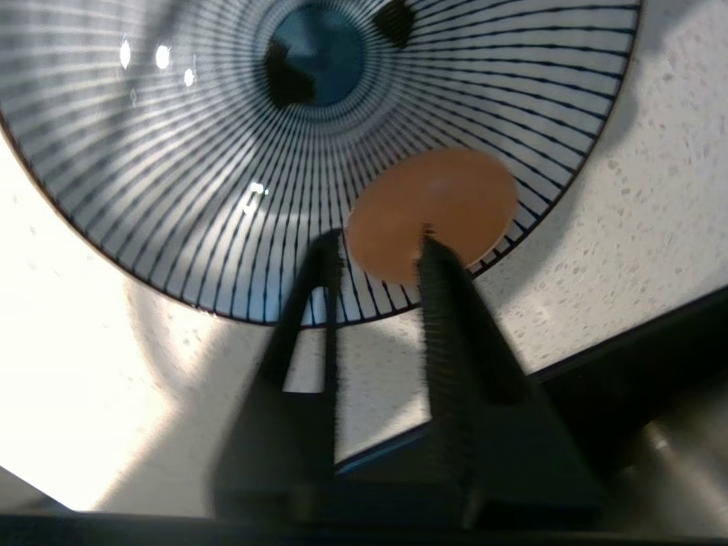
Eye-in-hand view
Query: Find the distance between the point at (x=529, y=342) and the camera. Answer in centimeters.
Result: 25.8 cm
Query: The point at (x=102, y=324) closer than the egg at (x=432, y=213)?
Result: no
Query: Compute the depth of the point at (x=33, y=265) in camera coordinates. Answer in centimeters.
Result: 17.9 cm
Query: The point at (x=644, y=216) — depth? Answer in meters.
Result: 0.230 m
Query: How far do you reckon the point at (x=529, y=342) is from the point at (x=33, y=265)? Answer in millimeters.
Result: 229 mm
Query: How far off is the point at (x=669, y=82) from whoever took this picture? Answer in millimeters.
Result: 197 mm
